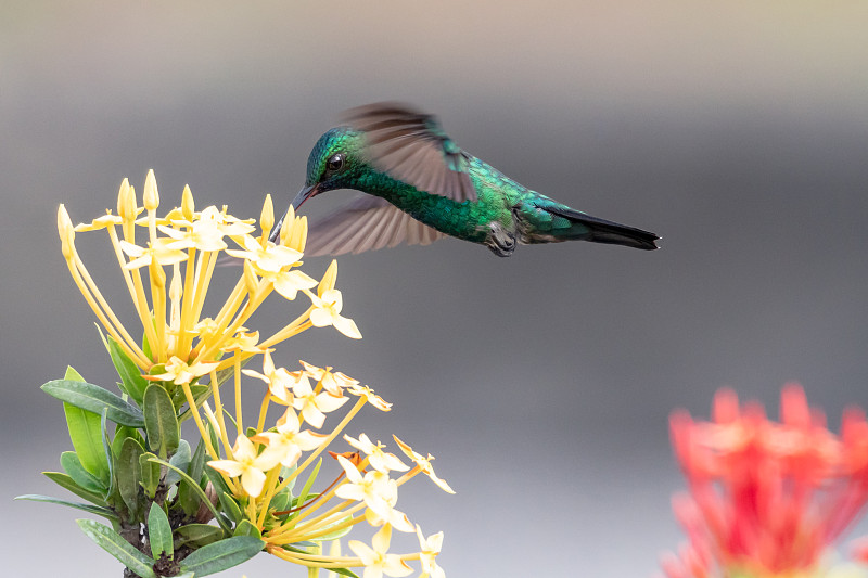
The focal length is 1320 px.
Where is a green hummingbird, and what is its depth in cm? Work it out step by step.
Location: (430, 191)
Opposite edges: (309, 165), (654, 240)
Apparent size = sqrt((654 - 309)**2 + (240 - 165)**2) = 353 px
Real size ~ 8.7 cm
Distance from the camera = focal length * real size / apparent size = 1320 * 8.7 / 353 = 32.5 cm
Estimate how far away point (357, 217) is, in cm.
36.2
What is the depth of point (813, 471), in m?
0.187
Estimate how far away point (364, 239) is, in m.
0.361
